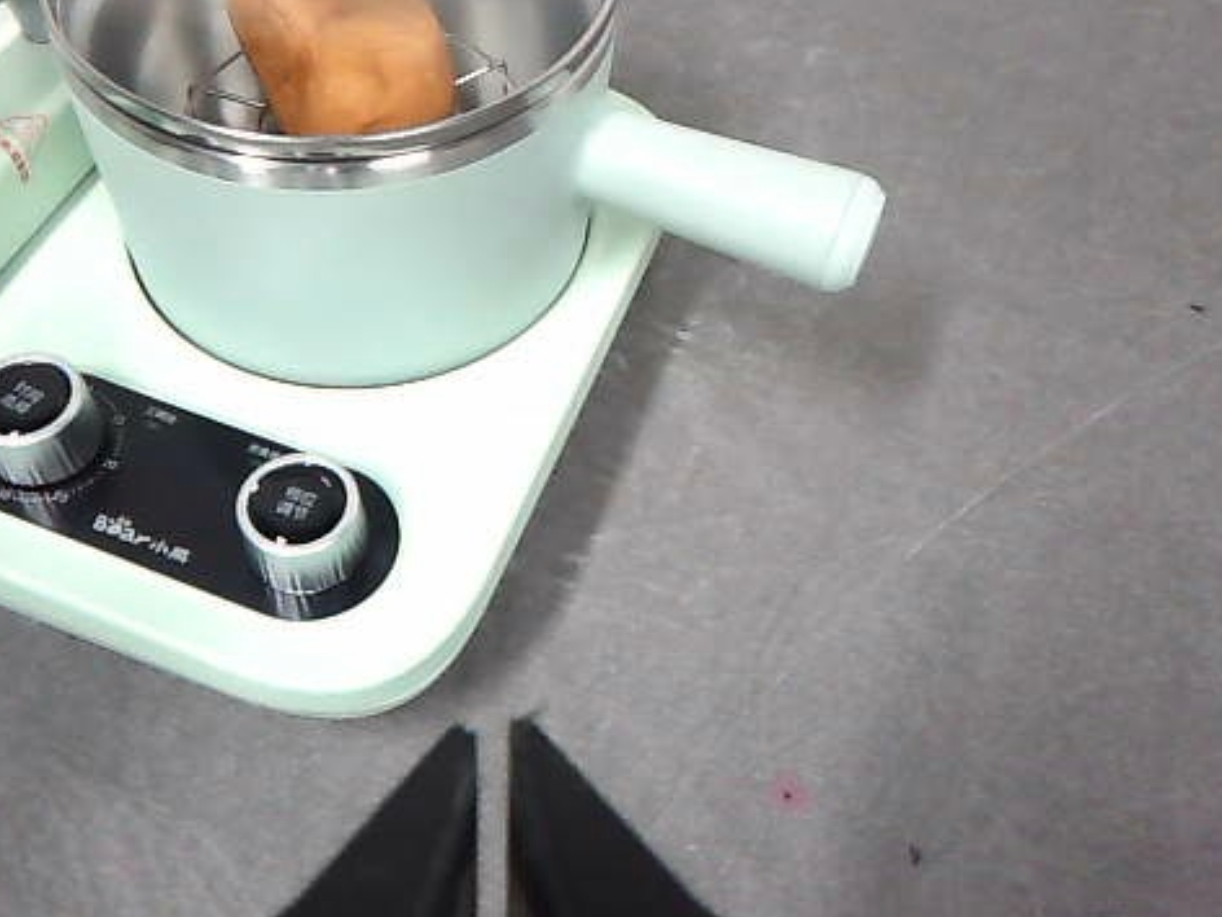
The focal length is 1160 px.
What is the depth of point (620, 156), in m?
0.322
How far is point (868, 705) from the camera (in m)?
0.357
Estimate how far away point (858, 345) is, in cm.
43.6
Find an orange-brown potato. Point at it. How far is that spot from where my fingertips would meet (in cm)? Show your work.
Where the fingertips would meet: at (496, 763), depth ≈ 12.3 cm
Orange-brown potato: at (343, 34), depth ≈ 31.7 cm
Ahead = object depth - fingertip depth = 31.7 - 12.3 = 19.4 cm
Right of the fingertips ≈ -4.0 cm
Down from the fingertips ≈ -15.1 cm
Straight-line distance = √(ahead² + right² + down²) = √(19.4² + (-4.0)² + (-15.1)²) = 24.9 cm
